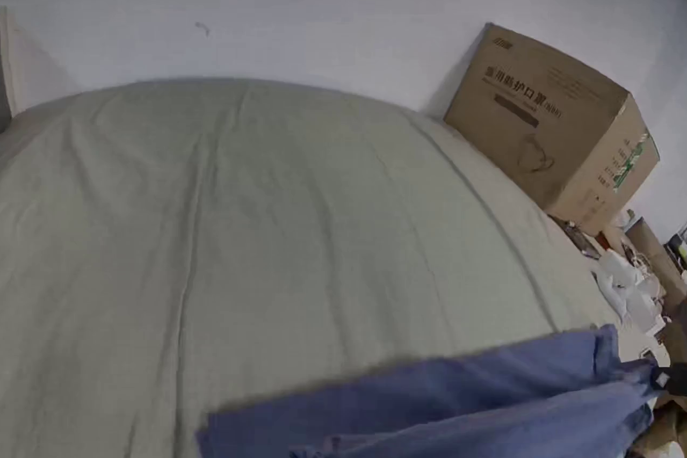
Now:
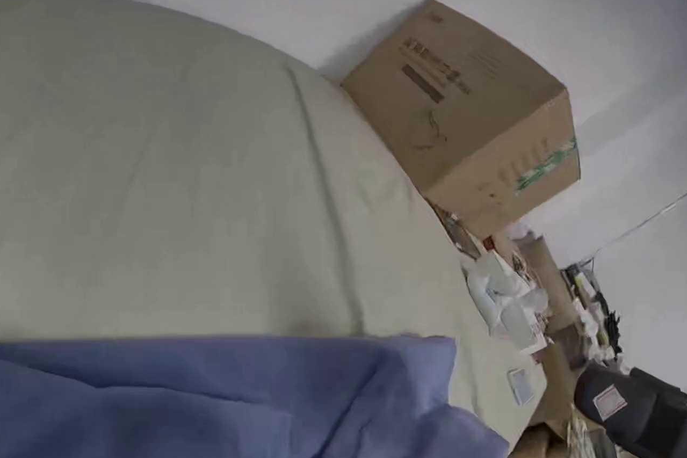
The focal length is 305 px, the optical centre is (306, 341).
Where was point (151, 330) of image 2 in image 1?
[483, 342]
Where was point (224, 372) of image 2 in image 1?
[517, 361]
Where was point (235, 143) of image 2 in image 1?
[449, 213]
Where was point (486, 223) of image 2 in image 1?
[597, 221]
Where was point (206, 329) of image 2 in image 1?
[502, 340]
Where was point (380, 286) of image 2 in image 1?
[555, 301]
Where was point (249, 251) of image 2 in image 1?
[497, 291]
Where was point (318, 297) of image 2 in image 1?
[534, 314]
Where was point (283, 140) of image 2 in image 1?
[465, 201]
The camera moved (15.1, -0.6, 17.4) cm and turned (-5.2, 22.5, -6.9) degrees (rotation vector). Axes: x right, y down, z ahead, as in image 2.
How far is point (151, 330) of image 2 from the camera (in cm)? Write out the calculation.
Match in image 1: (483, 342)
Lens distortion: too large to triangulate
Estimated depth ≈ 16.2 cm
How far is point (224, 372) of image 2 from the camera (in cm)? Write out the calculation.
Match in image 1: (517, 361)
Lens distortion: too large to triangulate
Estimated depth ≈ 17.9 cm
